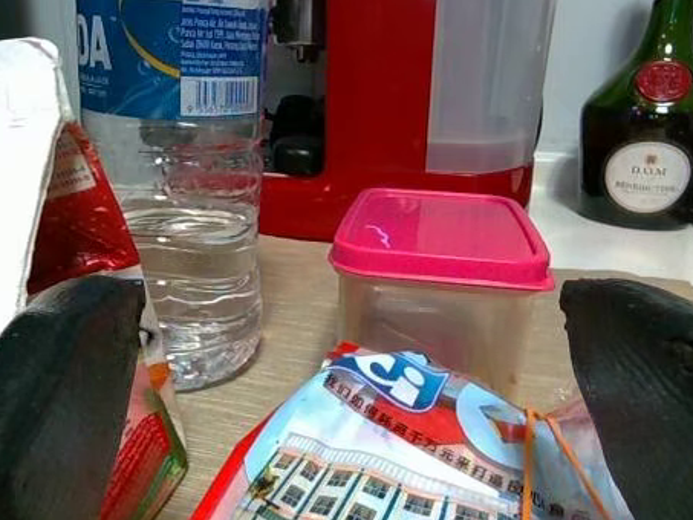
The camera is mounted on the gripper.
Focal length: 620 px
The snack packet at pixel (410,510) vs the spot at (389,210), which is nearer the lens? the snack packet at pixel (410,510)
The spot at (129,173) vs the spot at (60,224), which is nearer the lens? the spot at (60,224)
The spot at (118,305) vs the spot at (462,409), which is nearer the lens? the spot at (118,305)
The spot at (317,338) vs the spot at (683,393), which is nearer the lens? the spot at (683,393)
Estimate the real-world distance between the spot at (389,210) and the snack packet at pixel (410,510). 12.3 centimeters
